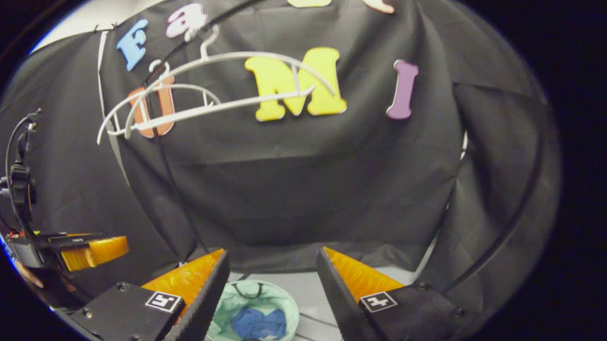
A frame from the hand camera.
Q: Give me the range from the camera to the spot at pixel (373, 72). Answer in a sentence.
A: Its depth is about 31.5 centimeters.
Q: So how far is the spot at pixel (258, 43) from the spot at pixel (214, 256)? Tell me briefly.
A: Approximately 37.3 centimeters.
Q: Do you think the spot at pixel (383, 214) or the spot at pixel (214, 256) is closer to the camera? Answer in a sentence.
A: The spot at pixel (214, 256) is closer to the camera.
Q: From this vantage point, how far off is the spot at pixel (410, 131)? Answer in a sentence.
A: The spot at pixel (410, 131) sits about 37.3 centimeters away.
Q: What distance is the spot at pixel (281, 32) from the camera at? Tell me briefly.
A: Depth: 26.6 centimeters.
